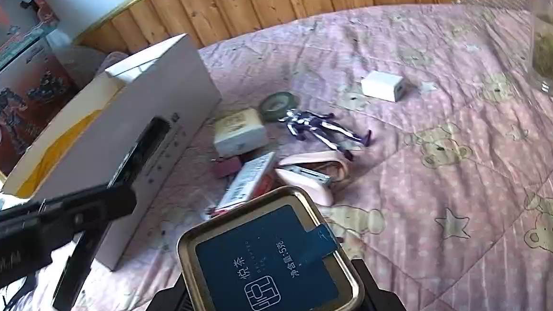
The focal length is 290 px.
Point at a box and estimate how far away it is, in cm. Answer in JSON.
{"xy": [44, 91], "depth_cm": 73.0}
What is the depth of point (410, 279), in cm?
17.1
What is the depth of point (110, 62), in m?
0.77
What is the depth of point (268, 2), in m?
0.58
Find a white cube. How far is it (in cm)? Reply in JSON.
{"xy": [377, 85], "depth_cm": 29.8}
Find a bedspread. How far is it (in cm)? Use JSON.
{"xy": [497, 203], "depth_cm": 17.7}
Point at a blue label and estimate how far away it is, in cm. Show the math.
Location: (264, 272)
Edges: (211, 297), (335, 241)
Size in pixels = sqrt((335 - 211)^2 + (297 - 241)^2) = 136 px
Actual size: about 4.0 cm
Distance from the camera = focal length * actual size / size in pixels = 290 * 4.0 / 136 = 8.5 cm
